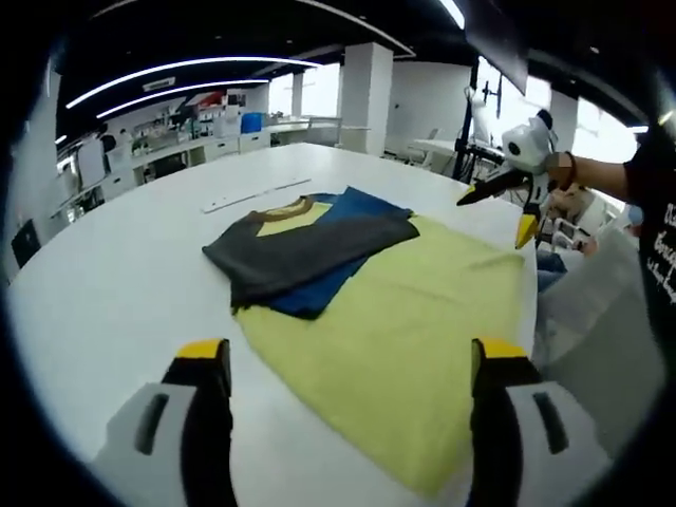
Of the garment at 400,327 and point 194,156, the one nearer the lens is the garment at 400,327.
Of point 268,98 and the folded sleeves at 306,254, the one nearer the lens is the folded sleeves at 306,254.
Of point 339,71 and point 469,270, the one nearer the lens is point 469,270.
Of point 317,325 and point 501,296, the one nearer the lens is point 317,325.
